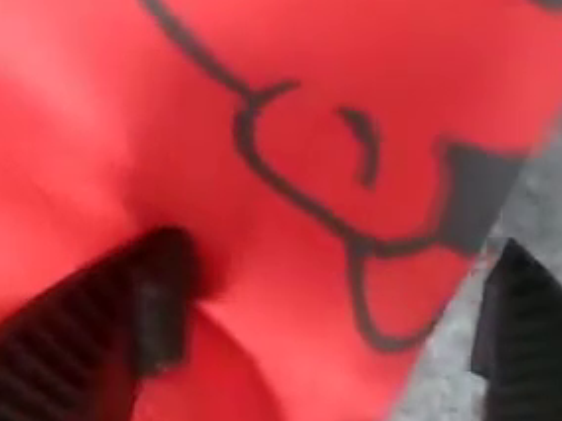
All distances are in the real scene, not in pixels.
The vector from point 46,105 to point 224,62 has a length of 2.8 centimetres.
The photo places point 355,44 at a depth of 12.5 centimetres.
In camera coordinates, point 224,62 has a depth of 12.8 centimetres.
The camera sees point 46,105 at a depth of 13.2 centimetres.
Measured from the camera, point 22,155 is 13.6 centimetres away.
